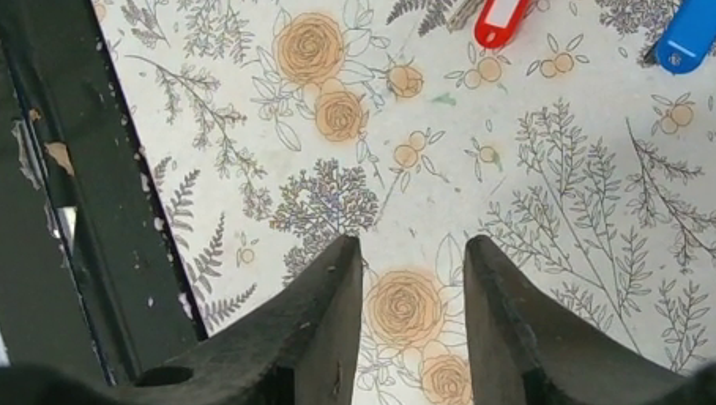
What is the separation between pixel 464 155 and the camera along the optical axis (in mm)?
341

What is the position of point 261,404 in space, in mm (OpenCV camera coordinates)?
(-9, 18, 64)

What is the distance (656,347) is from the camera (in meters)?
0.310

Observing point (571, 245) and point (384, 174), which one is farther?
point (384, 174)

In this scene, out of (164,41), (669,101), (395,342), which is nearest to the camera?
(669,101)

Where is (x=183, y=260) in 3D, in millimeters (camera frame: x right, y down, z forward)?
(-95, 32, 389)

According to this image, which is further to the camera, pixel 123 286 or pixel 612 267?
pixel 123 286

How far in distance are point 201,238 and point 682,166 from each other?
25.3 cm

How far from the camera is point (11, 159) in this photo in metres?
0.423

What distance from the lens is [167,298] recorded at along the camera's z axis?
1.280 feet

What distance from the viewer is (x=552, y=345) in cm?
8.4

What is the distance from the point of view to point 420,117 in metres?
0.349

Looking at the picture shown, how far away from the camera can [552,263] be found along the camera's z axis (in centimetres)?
32.6

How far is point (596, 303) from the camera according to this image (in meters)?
0.319

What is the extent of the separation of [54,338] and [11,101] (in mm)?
144

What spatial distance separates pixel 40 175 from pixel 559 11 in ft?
1.017

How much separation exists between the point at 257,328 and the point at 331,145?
0.897ft

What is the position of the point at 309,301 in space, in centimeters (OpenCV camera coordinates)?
(-0.7, 1.5, 10.4)

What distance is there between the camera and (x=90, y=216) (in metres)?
0.408

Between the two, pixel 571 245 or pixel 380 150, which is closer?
pixel 571 245

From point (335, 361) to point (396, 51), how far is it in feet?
0.884

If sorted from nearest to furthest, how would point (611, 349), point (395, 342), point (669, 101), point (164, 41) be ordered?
point (611, 349) → point (669, 101) → point (395, 342) → point (164, 41)

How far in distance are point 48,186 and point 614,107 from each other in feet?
1.058
